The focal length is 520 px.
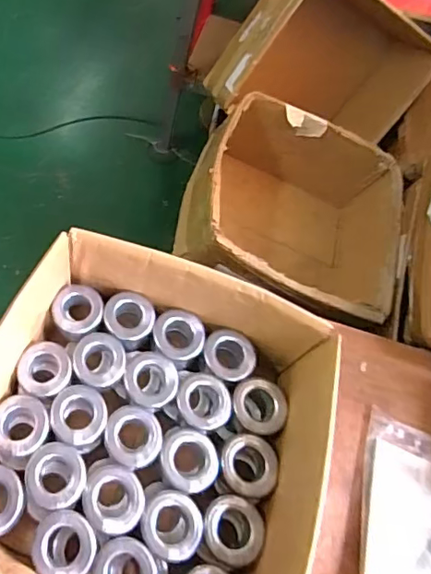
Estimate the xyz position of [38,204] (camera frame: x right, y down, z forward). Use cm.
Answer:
(-55.1, -26.3, 149.8)

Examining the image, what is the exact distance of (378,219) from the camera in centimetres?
103.1

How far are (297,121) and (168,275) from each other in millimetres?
475

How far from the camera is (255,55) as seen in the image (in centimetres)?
91.8

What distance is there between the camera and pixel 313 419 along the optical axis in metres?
0.61

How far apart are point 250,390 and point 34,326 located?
0.862 ft

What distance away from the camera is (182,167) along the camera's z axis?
64.63 inches

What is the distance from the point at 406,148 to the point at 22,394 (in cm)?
85.0

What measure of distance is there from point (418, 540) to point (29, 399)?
456mm

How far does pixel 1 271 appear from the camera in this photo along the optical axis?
4.559ft

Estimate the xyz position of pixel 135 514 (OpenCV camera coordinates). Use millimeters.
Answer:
(-89, 222, 558)

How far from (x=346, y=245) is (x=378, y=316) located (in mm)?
253

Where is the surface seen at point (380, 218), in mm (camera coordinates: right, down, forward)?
(292, -141, 1028)

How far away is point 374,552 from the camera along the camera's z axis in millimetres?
663

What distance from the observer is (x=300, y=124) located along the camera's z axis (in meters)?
0.92

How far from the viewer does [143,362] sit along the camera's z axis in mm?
617

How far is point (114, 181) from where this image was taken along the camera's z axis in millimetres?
1580
